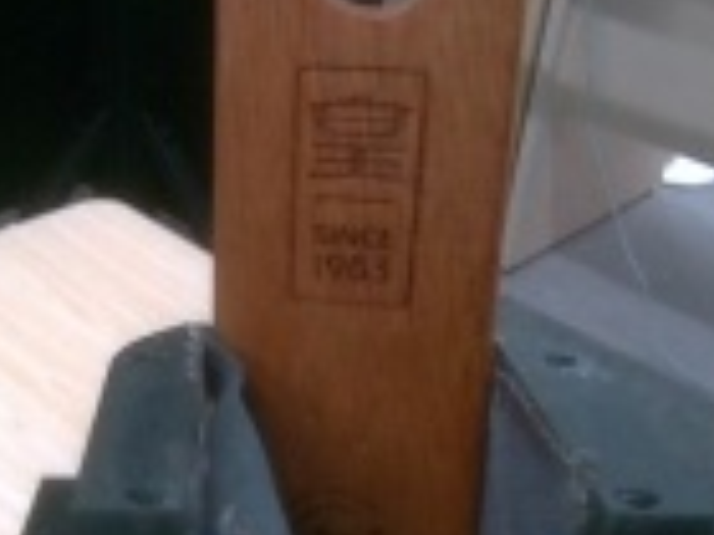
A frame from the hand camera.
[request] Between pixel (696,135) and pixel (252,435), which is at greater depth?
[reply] Pixel (696,135)
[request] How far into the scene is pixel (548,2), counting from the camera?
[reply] 1.86 meters
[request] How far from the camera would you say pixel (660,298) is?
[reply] 2.14 meters
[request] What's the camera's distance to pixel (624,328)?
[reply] 2.04 meters
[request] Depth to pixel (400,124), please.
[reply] 0.09 meters
